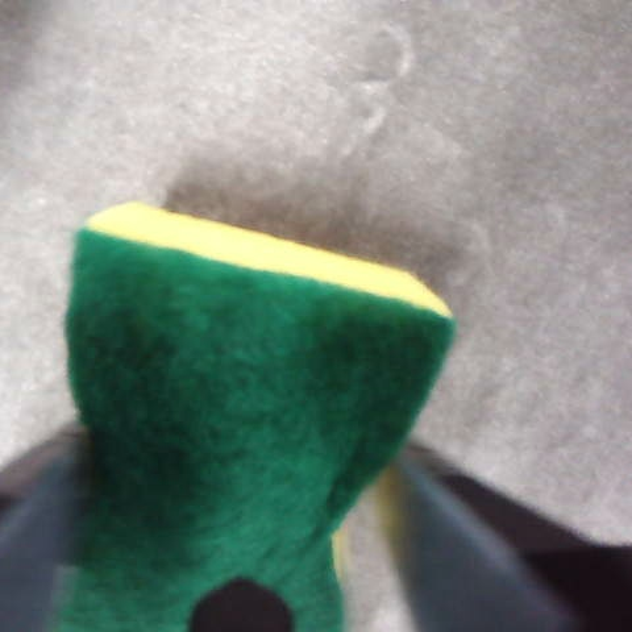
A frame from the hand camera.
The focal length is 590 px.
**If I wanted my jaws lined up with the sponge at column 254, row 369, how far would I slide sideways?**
Right: 0.4 cm.

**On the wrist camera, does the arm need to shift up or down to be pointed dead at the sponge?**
Up.

